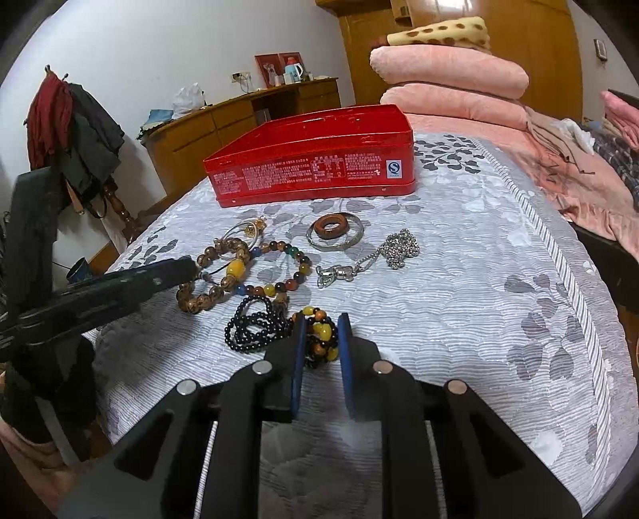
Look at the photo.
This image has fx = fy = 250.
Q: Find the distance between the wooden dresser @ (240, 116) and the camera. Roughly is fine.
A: 1.56m
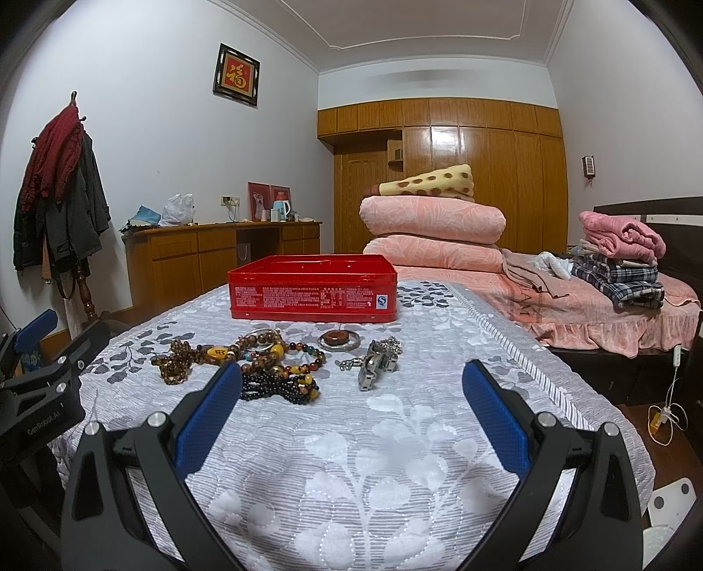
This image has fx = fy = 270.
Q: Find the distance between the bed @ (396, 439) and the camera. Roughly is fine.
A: 0.15m
